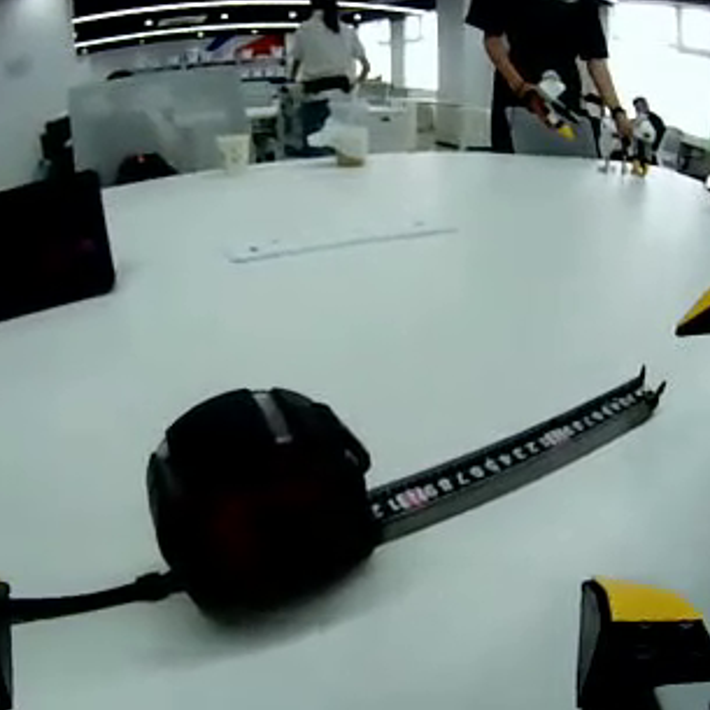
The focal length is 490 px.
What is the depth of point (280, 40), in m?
5.396
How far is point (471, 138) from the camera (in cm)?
524.2
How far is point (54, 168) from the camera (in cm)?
384.4
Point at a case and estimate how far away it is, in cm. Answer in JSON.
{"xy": [257, 499], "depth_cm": 16.0}
